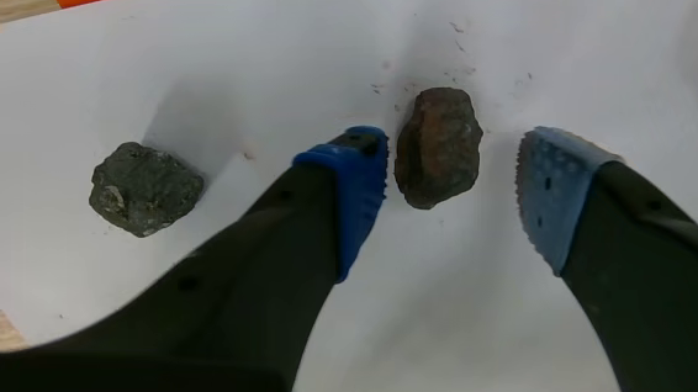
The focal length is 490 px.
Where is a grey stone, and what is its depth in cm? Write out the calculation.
Location: (143, 189)
Edges: (97, 165), (188, 213)
Size in the image = √((188 − 97)² + (213 − 165)²) = 103 px
Actual size ≈ 2.4 cm
Distance = focal length × actual size ÷ size in the image = 490 × 2.4 ÷ 103 = 11.4 cm
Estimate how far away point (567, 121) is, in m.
0.125
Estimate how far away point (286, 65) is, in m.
0.115
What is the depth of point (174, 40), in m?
0.111
